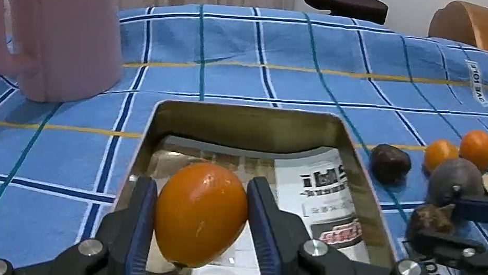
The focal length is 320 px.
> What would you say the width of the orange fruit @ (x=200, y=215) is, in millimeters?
about 39 millimeters
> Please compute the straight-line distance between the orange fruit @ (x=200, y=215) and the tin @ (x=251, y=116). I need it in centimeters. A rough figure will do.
about 15 centimeters
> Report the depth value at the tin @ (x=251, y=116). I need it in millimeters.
about 249 millimeters
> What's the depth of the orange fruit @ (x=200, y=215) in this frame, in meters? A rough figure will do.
about 0.10 meters
